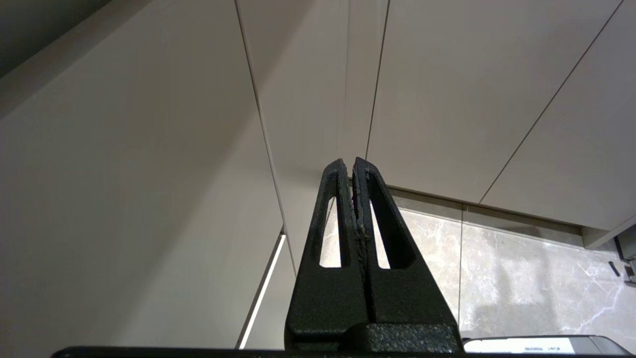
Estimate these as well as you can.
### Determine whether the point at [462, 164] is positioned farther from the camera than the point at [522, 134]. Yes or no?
yes

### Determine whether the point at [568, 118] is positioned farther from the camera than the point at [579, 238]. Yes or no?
no

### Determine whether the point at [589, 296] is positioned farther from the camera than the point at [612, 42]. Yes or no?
yes

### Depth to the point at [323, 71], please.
46.8 cm

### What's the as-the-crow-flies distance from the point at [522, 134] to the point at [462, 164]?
15.1 cm

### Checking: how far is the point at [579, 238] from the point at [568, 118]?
42.2 cm

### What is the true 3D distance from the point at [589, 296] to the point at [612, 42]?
62.4 cm

